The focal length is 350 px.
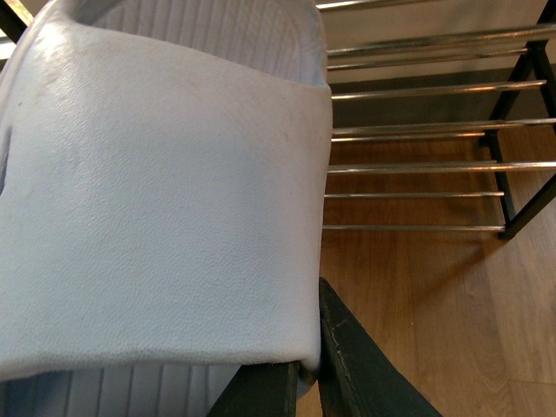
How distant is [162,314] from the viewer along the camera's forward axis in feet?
0.197

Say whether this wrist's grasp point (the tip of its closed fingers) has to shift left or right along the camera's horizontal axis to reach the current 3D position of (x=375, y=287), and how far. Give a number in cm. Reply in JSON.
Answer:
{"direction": "right", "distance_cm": 14.4}

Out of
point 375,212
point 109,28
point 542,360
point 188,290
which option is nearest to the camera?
point 188,290

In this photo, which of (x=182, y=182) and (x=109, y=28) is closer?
(x=182, y=182)

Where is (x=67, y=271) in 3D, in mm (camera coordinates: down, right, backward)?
(10, -37, -61)

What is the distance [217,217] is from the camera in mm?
67

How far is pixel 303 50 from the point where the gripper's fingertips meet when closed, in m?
0.076

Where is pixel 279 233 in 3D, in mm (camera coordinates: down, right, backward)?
(4, 0, -72)

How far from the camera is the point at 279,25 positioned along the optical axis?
115mm

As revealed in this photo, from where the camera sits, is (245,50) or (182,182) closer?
(182,182)

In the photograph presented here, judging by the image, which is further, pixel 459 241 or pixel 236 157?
pixel 459 241

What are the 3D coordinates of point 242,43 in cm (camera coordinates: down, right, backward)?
(-5.5, -1.2, -11.2)

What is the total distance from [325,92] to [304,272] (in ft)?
0.176

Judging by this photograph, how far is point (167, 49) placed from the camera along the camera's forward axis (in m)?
0.077

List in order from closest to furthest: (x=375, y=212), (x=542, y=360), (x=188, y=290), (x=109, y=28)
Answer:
(x=188, y=290) < (x=109, y=28) < (x=542, y=360) < (x=375, y=212)

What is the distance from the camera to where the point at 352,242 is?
0.578m

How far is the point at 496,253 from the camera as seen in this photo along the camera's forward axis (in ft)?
1.731

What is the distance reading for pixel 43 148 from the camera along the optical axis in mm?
68

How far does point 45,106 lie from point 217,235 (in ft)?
0.148

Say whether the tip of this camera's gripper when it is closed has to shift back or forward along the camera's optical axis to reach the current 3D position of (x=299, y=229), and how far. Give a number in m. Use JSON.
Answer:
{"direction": "back", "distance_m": 0.025}

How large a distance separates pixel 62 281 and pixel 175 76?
47 millimetres

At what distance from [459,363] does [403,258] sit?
164 millimetres

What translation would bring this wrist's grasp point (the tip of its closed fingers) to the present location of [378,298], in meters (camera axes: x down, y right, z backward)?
(0.110, 0.146, -0.432)

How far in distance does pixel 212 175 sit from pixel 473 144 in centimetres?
67.3

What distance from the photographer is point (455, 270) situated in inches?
20.76

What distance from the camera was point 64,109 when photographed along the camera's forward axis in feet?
0.228

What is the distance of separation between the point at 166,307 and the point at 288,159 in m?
0.041
